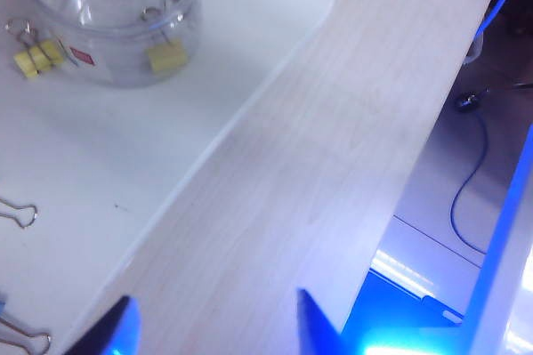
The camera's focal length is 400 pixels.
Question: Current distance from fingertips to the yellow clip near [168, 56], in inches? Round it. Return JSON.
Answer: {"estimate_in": 8}

